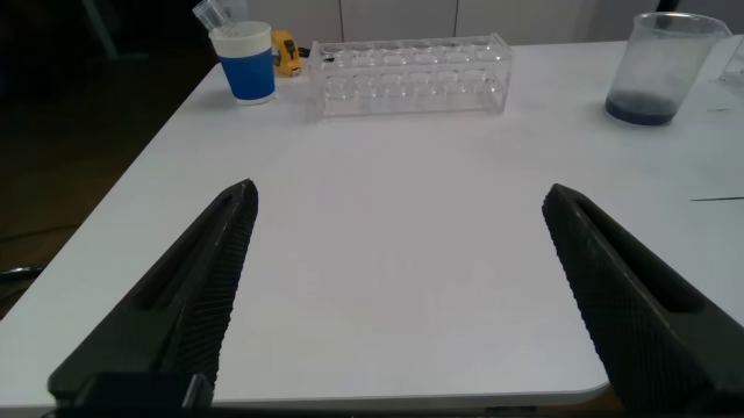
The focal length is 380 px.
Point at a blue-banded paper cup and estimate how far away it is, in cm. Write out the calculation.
Position in the image: (244, 50)
Edge pixels: (237, 24), (261, 103)
Apparent size = √((261 − 237)² + (103 − 24)²) = 83 px
Physical size ≈ 10.7 cm
Distance from the camera = focal length × physical size / apparent size = 380 × 10.7 / 83 = 49.0 cm
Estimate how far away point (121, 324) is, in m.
0.069
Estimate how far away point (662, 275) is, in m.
0.081
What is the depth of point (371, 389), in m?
0.216
